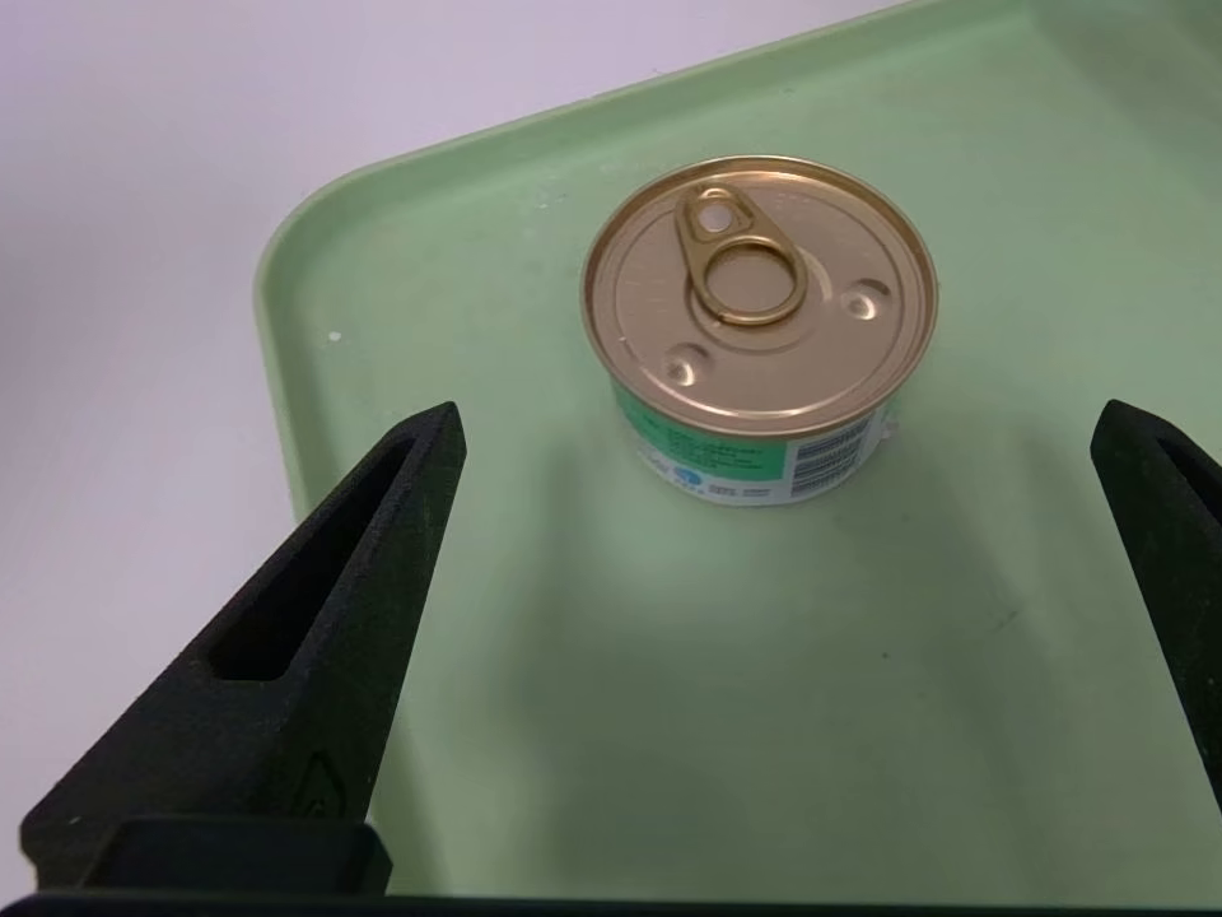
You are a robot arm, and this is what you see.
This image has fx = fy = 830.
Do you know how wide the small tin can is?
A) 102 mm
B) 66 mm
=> B)
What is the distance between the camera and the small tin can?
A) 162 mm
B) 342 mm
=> A)
